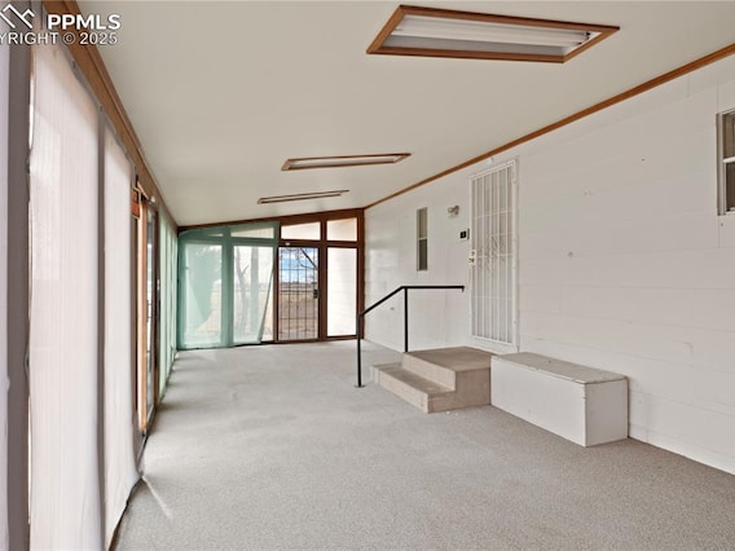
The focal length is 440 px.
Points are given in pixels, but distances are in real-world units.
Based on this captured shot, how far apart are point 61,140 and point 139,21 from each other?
668 millimetres

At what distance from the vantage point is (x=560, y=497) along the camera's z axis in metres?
2.44

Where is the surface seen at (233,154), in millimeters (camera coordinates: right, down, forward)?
(-1126, -1018, 3730)

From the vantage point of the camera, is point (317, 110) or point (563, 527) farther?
point (317, 110)

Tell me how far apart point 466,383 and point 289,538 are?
246 centimetres

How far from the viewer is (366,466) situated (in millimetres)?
2887

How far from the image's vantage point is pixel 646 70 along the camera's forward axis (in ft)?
9.55

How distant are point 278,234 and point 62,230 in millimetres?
6843

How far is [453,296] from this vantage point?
5.74 meters

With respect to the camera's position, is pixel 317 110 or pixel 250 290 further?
pixel 250 290

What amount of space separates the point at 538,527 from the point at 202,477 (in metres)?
1.95

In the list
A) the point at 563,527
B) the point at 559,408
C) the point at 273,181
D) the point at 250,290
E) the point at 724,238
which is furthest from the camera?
the point at 250,290

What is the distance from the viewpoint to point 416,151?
469 centimetres

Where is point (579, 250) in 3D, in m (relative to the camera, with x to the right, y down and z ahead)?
(1.81, -0.22, 3.76)

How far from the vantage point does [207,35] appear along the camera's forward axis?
1.93 metres

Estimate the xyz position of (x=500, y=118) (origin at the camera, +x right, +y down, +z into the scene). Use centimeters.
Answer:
(113, -134, 375)

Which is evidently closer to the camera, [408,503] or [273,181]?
[408,503]

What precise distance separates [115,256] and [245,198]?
12.3ft

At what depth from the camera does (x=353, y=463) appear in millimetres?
2931

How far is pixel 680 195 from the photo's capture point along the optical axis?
2.98 meters

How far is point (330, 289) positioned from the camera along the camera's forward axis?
29.2 ft

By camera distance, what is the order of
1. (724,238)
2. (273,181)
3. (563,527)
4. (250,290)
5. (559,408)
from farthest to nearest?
(250,290) → (273,181) → (559,408) → (724,238) → (563,527)

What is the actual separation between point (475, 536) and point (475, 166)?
160 inches
